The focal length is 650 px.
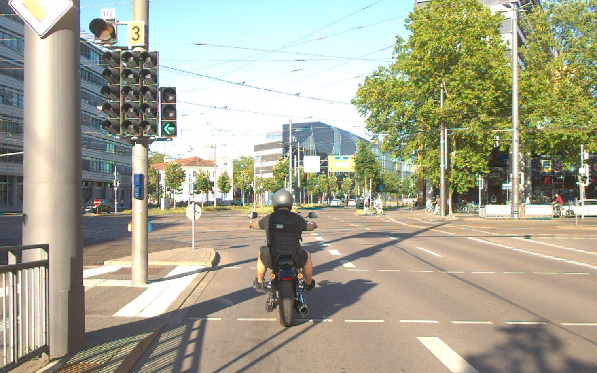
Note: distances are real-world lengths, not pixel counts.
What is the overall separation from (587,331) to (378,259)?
8.90 meters

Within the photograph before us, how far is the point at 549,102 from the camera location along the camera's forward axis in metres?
57.8

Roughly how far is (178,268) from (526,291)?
6839 millimetres

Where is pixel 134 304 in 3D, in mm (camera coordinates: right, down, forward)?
(-2302, 1566, 9092)

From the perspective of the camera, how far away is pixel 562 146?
65.5 meters

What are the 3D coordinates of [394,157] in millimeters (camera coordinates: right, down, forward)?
(9588, -2791, 65653)

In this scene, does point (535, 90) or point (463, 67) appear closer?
point (535, 90)

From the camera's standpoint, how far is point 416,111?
59.3 meters

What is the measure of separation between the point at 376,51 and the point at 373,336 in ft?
51.7

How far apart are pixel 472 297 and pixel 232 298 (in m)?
3.74

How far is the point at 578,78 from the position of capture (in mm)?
59367

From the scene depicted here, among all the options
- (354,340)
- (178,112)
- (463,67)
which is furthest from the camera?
(463,67)

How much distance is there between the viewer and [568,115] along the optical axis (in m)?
57.7

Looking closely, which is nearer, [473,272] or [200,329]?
[200,329]

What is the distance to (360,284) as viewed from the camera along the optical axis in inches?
460

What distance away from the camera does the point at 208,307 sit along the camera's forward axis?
892cm

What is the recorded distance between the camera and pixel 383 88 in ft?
199

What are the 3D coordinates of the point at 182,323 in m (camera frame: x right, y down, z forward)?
(-1.40, 1.58, 7.86)

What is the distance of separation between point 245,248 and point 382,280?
24.0ft

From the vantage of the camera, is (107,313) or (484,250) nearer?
(107,313)

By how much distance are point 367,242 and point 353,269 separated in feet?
26.1

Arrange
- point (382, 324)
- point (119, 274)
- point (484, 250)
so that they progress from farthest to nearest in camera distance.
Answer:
point (484, 250), point (119, 274), point (382, 324)

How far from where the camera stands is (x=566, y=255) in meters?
18.4
